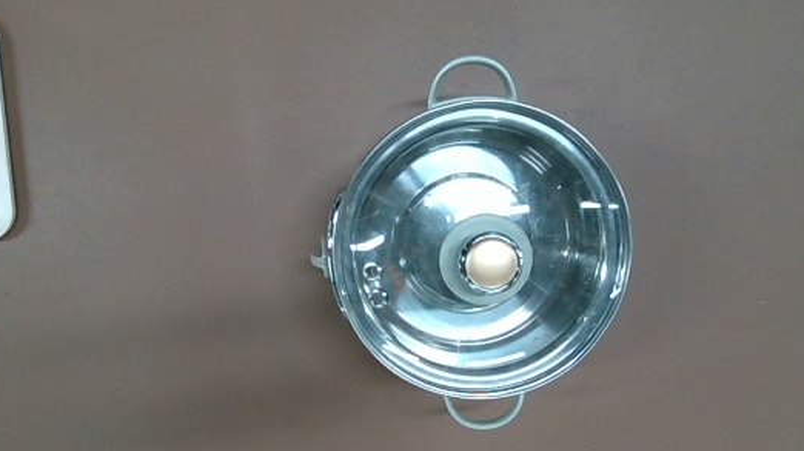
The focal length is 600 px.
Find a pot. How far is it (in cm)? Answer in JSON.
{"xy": [421, 254], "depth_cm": 53.7}
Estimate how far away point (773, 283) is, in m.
0.604
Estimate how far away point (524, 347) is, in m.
0.538
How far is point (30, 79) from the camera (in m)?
0.574
